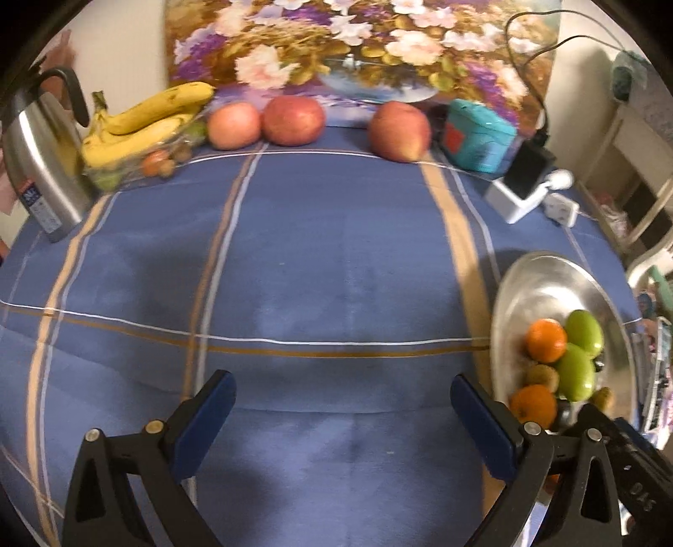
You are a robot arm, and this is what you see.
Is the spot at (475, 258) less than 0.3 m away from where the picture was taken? Yep
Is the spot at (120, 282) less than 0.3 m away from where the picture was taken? Yep
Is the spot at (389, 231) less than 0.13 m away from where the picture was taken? Nope
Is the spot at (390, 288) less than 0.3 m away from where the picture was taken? Yep
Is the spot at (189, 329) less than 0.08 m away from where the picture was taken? Nope
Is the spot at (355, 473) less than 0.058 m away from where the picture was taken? Nope
